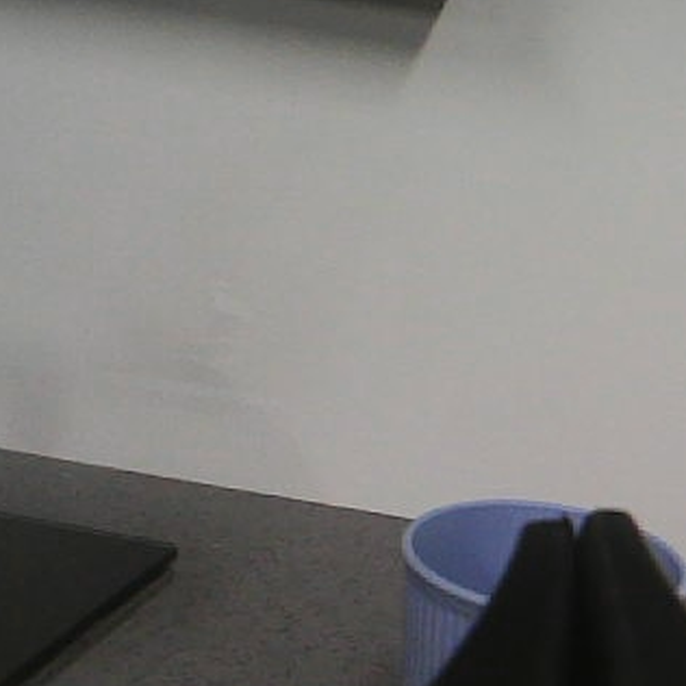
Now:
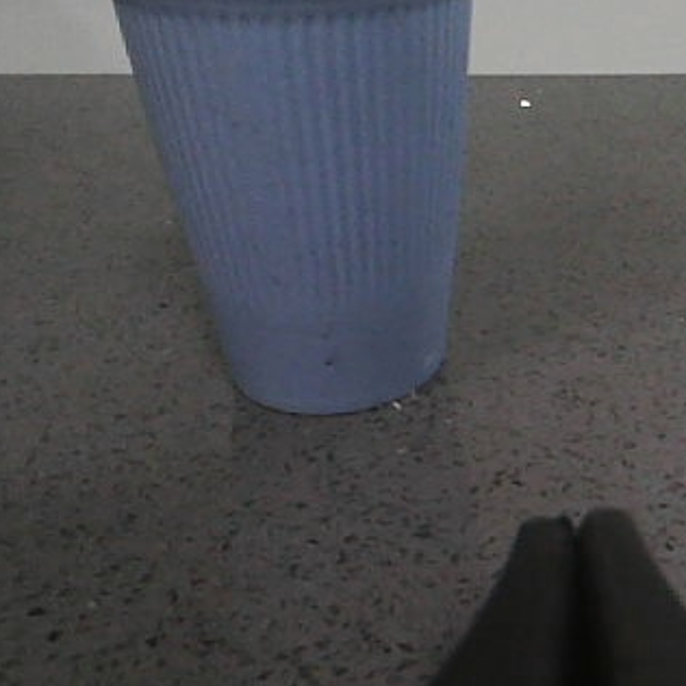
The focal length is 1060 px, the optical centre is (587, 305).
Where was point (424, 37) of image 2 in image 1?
hidden
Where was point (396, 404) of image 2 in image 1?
out of view
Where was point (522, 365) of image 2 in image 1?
out of view
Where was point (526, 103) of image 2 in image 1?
hidden
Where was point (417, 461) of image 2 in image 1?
out of view
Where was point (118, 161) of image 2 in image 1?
[318, 607]
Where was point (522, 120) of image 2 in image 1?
hidden
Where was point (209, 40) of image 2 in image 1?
hidden
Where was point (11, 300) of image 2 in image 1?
out of view
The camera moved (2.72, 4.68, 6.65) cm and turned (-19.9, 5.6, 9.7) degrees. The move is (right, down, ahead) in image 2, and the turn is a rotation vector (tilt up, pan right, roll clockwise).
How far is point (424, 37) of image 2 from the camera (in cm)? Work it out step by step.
In image 1: hidden, so can't triangulate
Depth ~ 22.4 cm
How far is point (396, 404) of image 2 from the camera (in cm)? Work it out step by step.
In image 1: out of view, so can't triangulate
Depth ~ 27.2 cm
